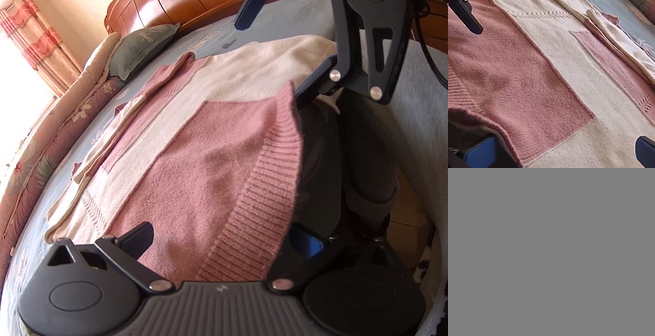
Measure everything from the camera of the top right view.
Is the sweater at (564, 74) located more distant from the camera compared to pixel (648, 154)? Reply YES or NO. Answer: YES
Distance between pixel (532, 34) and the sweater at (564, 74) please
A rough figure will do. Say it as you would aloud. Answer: Eight centimetres
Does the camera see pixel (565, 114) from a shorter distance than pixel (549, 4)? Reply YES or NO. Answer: YES
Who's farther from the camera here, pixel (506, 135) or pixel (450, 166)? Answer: Pixel (506, 135)
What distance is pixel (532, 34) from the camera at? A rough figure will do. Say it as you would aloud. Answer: Thirty centimetres
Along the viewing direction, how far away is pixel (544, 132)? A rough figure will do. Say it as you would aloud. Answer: Twenty centimetres
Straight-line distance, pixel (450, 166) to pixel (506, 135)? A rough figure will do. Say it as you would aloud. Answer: Six centimetres
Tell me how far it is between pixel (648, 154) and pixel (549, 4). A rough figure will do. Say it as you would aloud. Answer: Thirty-six centimetres
